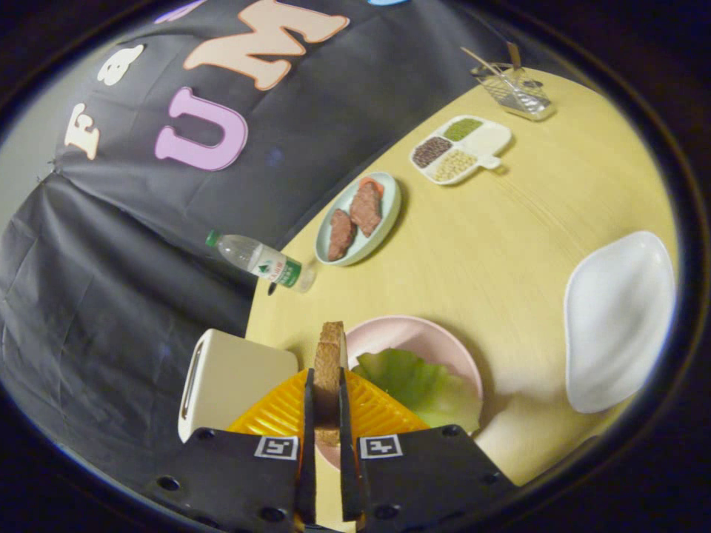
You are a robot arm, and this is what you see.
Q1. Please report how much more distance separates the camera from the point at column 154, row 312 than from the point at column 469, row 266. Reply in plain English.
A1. 0.38 m more distance.

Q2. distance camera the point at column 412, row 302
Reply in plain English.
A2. 0.27 m, roughly.

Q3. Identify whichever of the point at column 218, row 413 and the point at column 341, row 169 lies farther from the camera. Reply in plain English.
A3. That's the point at column 341, row 169.

